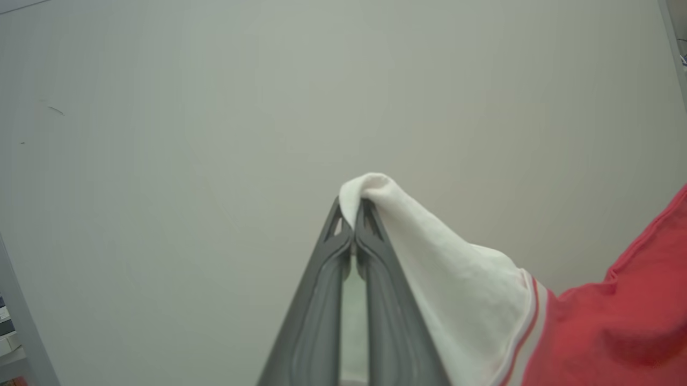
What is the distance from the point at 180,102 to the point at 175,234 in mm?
206

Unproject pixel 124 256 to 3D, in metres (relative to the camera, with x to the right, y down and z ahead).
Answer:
(-0.341, 0.114, 0.396)

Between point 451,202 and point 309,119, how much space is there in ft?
0.852

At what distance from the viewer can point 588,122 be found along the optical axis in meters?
0.413

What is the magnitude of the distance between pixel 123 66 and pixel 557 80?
0.690 meters

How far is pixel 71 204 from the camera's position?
0.396 m

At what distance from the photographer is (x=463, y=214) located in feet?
1.362

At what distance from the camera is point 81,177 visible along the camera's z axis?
394mm

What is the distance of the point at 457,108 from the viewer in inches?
16.31

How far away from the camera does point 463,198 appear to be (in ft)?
1.359

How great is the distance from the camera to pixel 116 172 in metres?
0.395

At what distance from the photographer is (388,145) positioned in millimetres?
419

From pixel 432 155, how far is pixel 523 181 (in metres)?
0.154

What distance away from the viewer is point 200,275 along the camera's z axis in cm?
41.4

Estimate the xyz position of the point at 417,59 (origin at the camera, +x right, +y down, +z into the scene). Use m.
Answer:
(0.116, -0.196, 0.408)

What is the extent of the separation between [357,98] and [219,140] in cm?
22.4

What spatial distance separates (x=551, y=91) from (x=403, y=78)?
9.55 inches

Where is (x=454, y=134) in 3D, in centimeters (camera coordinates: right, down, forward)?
(17.7, -7.9, 41.7)
